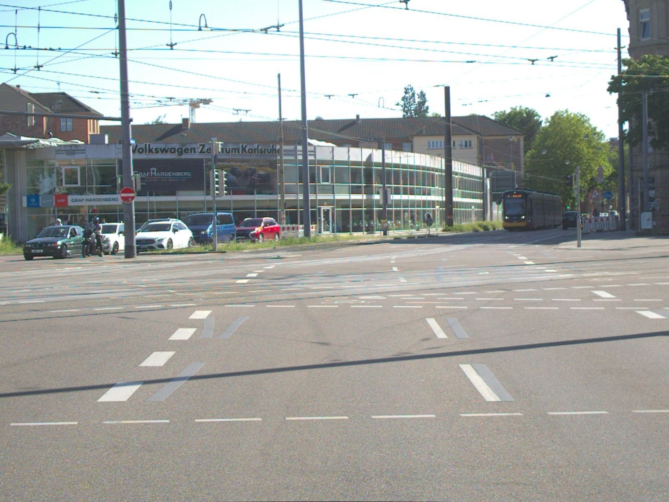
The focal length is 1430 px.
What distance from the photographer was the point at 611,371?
14858 mm

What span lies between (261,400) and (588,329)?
8.16 meters

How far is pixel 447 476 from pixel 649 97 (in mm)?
73584

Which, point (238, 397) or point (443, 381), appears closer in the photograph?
point (238, 397)

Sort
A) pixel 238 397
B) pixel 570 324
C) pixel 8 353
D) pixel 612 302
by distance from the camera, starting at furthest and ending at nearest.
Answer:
pixel 612 302 → pixel 570 324 → pixel 8 353 → pixel 238 397

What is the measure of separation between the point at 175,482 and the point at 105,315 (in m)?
13.2

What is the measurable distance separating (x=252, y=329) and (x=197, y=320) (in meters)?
1.56

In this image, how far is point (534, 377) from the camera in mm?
14139

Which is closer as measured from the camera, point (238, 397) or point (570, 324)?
point (238, 397)

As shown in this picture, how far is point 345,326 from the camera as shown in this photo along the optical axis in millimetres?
19954

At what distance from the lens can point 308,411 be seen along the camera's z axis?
11720 mm

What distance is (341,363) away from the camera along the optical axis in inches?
609

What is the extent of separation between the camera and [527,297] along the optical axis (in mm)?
25106

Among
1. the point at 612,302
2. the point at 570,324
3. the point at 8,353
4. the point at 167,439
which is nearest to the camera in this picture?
the point at 167,439

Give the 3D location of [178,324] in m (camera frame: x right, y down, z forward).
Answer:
(-2.18, 1.02, 20.02)

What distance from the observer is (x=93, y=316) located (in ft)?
70.4

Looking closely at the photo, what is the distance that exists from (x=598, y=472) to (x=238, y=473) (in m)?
2.22

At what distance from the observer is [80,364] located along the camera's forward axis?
15.4m

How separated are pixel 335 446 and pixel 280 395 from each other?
9.70 ft

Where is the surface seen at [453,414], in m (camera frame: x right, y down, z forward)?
(0.96, 1.32, 11.67)

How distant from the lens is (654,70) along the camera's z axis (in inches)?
3125

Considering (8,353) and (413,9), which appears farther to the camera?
(413,9)

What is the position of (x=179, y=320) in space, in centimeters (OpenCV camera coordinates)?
(-224, 100, 2072)
